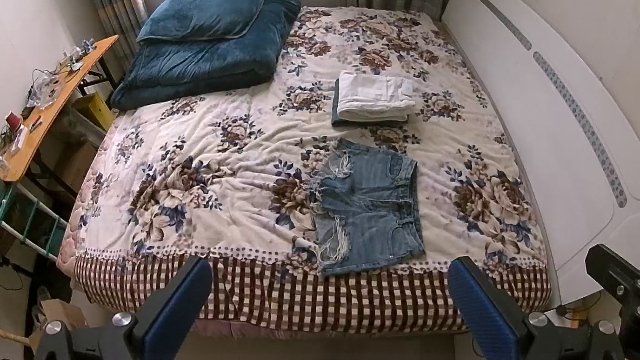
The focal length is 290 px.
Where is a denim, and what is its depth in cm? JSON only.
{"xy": [367, 188], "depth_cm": 89.9}
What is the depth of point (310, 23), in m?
1.516
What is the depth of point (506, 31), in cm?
105.9
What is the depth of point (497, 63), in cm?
114.3
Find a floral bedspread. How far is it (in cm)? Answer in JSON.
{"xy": [209, 176], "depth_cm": 93.1}
